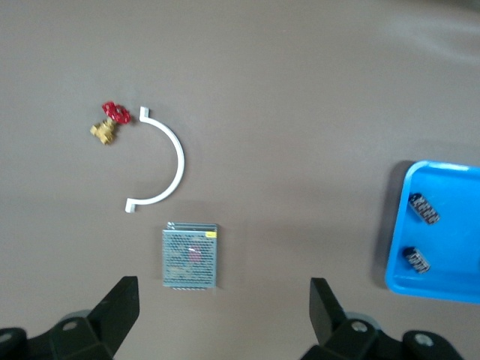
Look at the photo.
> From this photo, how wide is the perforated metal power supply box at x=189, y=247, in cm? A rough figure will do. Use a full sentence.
Side to side, the width of the perforated metal power supply box at x=189, y=247 is about 10cm.
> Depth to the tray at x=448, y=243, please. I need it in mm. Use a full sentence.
From where the picture was taken, the tray at x=448, y=243 is about 585mm away.
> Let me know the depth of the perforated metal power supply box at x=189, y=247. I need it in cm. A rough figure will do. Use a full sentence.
The distance from the camera to the perforated metal power supply box at x=189, y=247 is 54cm.
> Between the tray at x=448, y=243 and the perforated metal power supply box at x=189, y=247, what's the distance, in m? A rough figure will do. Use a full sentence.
The distance from the tray at x=448, y=243 to the perforated metal power supply box at x=189, y=247 is 0.52m.
